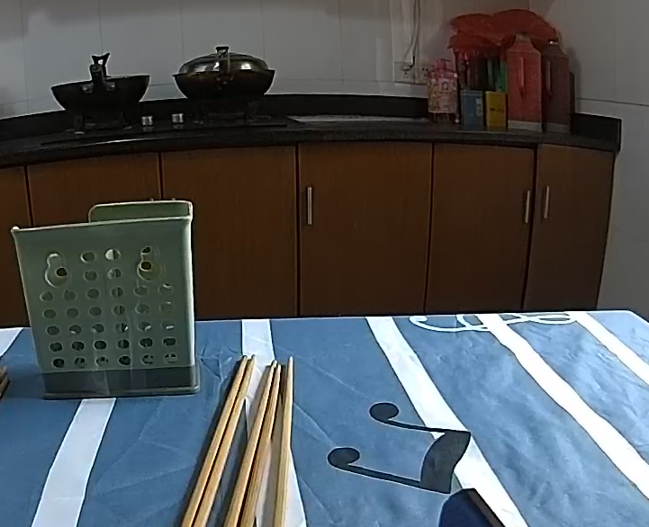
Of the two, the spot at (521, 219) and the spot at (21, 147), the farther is the spot at (521, 219).
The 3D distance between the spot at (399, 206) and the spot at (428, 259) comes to 0.7 ft.
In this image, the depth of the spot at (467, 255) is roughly 5.9 ft.
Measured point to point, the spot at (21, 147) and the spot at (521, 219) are 5.3 ft apart.
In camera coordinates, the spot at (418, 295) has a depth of 5.9 ft.
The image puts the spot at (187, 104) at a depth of 6.2 ft.
